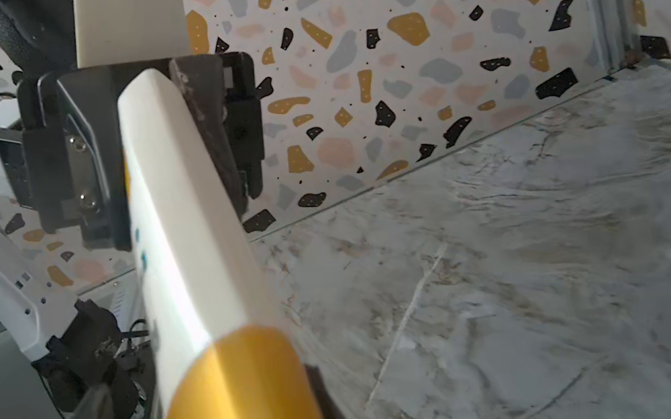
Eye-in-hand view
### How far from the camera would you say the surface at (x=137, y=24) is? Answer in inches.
6 in, roughly.

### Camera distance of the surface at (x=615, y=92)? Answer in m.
Around 0.69 m.

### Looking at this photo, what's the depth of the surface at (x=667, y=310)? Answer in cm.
The camera is 46 cm from the surface at (x=667, y=310).

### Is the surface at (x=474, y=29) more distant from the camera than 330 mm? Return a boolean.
true

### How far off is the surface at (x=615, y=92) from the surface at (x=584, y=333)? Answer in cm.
I'd say 36 cm.

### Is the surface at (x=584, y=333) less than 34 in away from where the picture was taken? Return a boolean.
true

